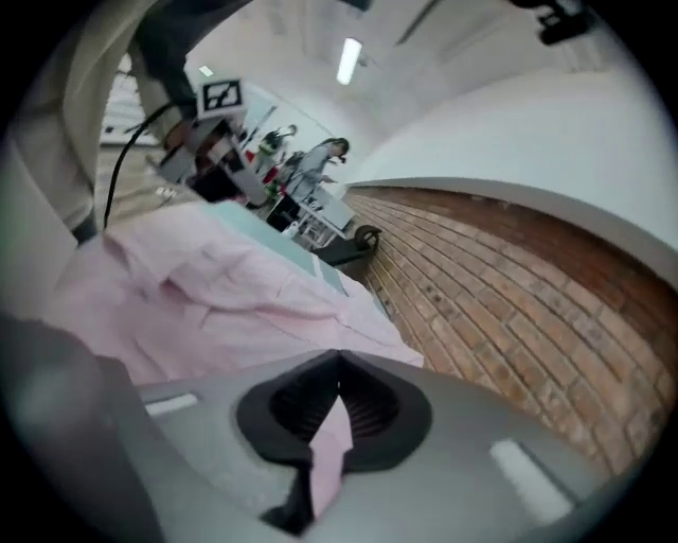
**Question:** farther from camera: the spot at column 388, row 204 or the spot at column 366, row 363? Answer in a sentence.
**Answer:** Between the spot at column 388, row 204 and the spot at column 366, row 363, the one lying at greater depth is the spot at column 388, row 204.

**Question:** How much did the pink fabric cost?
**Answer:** The photo doesn't show what the fabric cost, so I can't tell.

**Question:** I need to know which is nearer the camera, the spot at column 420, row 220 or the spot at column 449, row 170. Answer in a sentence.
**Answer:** In the depth comparison of the spot at column 420, row 220 and the spot at column 449, row 170, the closer one is the spot at column 449, row 170.

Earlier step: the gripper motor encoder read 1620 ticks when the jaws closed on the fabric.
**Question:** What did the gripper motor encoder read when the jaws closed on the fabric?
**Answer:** 1620 ticks

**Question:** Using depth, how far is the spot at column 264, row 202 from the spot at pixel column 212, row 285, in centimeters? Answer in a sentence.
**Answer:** The spot at column 264, row 202 and the spot at pixel column 212, row 285 sit about 17 cm from each other.

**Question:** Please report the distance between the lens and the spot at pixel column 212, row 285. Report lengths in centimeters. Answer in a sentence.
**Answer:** Looking through the camera, the spot at pixel column 212, row 285 is about 23 cm away.

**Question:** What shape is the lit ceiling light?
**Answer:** A long, thin rectangle

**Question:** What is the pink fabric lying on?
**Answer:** A pale green surface

